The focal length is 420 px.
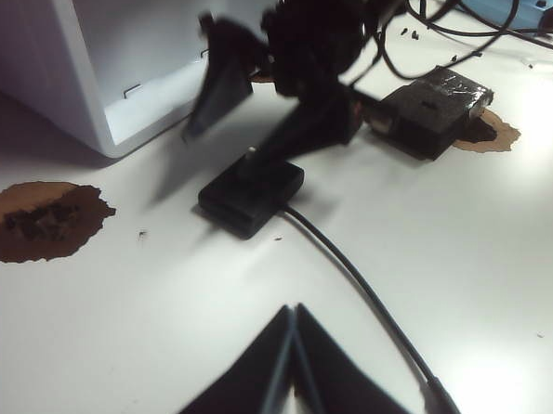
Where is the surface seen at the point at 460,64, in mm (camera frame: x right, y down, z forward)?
(211, -164, 482)

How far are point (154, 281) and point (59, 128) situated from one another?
19.2 cm

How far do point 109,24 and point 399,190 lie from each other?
0.879 feet

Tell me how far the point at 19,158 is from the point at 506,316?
0.378m

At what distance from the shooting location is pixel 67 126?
1.143ft

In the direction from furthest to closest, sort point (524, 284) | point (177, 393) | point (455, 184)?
point (455, 184) → point (524, 284) → point (177, 393)

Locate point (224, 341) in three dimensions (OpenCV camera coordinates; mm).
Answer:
(-30, 78, 245)

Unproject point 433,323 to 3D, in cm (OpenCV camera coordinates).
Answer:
(9.6, 7.1, 25.4)

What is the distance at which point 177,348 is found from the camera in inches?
9.53

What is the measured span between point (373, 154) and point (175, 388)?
24.2 cm

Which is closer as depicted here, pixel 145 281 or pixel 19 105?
pixel 145 281

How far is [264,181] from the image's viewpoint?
0.309 m

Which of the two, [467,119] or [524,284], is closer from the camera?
[524,284]

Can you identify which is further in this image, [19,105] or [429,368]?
[19,105]

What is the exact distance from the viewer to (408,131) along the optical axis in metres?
0.363

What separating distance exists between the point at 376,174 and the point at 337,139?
0.075 meters

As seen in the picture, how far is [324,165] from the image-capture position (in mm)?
355

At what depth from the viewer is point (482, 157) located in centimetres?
36.6

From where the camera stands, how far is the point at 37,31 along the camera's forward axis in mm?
290

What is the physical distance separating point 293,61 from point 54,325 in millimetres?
223

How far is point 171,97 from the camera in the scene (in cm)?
39.4

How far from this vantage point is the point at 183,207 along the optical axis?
1.041 feet

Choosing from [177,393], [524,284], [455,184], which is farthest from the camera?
[455,184]
